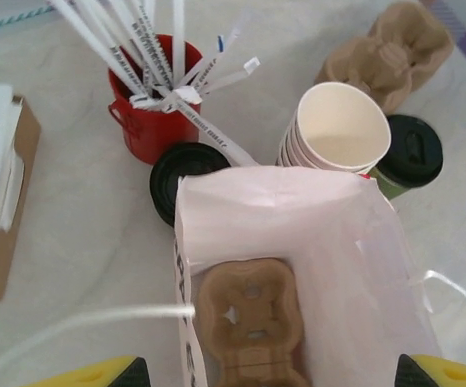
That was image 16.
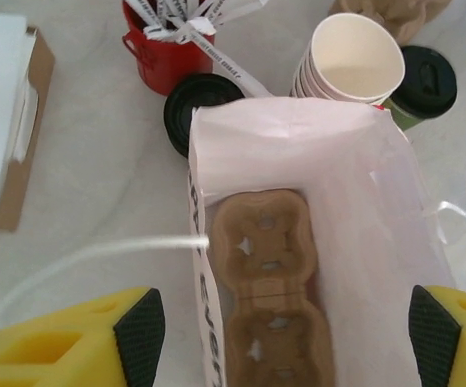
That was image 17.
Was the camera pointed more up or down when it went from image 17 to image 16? Up.
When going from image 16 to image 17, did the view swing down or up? Down.
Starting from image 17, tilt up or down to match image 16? Up.
